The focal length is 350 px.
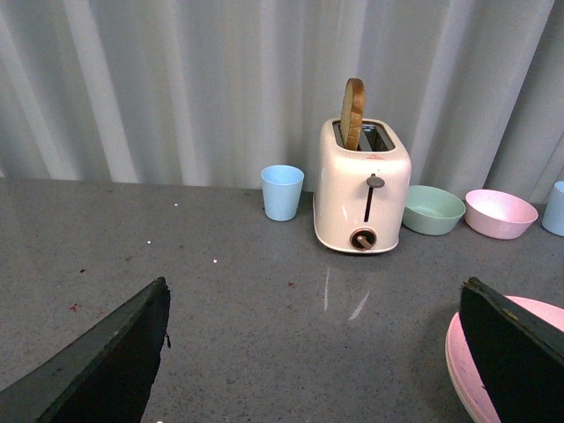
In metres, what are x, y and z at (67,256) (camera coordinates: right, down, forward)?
(-0.335, 0.061, 0.545)

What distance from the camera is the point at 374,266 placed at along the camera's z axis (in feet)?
1.793

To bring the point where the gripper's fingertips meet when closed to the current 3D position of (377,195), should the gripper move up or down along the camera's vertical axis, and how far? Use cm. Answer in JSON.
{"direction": "up", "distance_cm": 5.2}

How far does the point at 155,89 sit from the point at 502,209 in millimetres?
715

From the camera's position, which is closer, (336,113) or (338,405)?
(338,405)

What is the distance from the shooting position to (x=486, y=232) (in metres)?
0.628

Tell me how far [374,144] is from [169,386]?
49.8cm

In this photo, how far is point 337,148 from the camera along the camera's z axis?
20.76 inches

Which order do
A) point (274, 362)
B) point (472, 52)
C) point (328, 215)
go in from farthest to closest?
point (472, 52)
point (328, 215)
point (274, 362)

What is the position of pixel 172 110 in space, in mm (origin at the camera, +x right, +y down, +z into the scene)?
(-212, -205, 678)

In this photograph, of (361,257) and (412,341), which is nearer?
(412,341)

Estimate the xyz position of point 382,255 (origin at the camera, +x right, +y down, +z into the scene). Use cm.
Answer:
(16.3, 6.3, 57.4)

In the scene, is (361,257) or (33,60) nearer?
(361,257)

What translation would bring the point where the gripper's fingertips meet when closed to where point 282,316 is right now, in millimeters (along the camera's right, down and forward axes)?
(-8, 108, 352)

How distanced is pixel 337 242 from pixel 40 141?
63.0cm

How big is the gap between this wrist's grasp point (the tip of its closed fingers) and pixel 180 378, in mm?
335

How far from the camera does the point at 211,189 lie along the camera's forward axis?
747mm

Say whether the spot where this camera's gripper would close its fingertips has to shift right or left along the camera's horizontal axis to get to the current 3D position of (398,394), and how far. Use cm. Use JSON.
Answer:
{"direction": "right", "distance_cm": 11.4}

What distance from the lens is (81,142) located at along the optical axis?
73.9 cm

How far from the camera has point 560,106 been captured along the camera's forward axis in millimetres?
615

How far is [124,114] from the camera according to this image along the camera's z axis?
672 mm

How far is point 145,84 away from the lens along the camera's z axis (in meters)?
0.666

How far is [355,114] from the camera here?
52.9 cm

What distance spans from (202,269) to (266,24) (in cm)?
40.7

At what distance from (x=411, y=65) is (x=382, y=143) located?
17.1 cm

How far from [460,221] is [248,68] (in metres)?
0.488

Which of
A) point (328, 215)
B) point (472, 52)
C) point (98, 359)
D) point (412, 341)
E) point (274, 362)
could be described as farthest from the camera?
point (472, 52)
